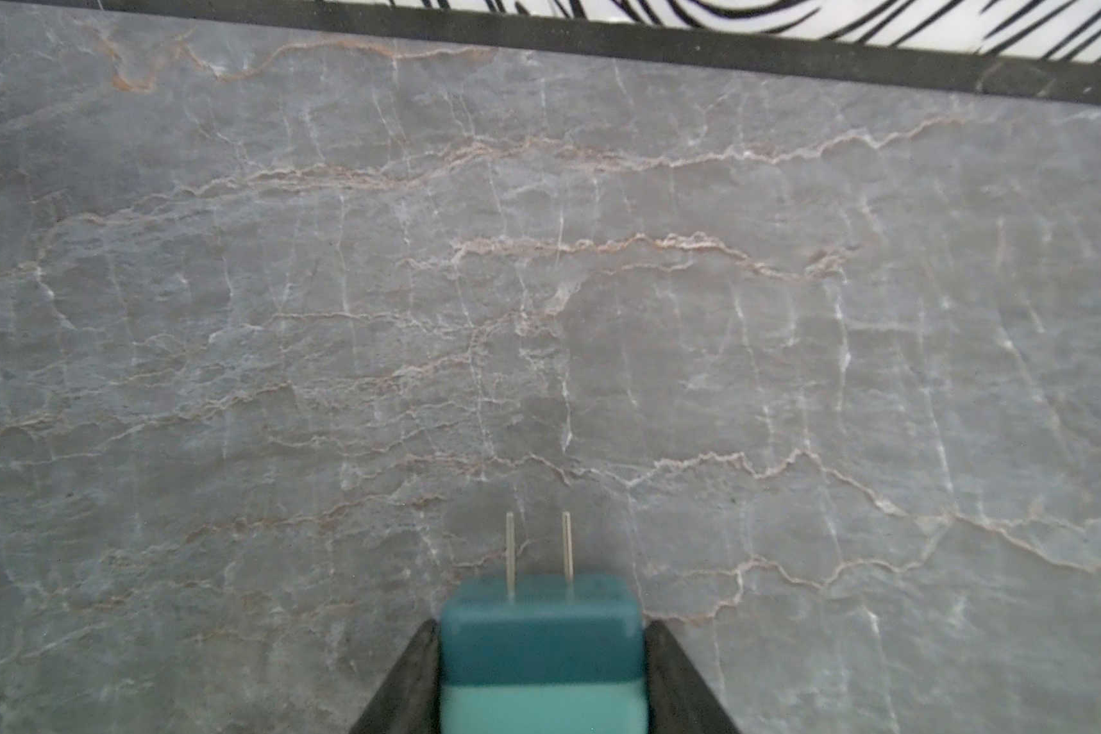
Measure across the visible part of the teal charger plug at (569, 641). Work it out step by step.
Real size ≈ 3.8 cm
Opposite edges: (440, 641), (643, 641)
Apparent size = 643 − 440 = 203 px
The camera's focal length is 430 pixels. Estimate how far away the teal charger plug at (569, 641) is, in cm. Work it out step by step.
Depth = focal length × real size ÷ apparent size = 430 × 3.8 ÷ 203 = 8.0 cm
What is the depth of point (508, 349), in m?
0.12
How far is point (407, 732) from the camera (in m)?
0.07
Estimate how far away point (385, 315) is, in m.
0.12
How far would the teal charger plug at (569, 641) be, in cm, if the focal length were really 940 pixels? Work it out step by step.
Depth = focal length × real size ÷ apparent size = 940 × 3.8 ÷ 203 = 17.6 cm
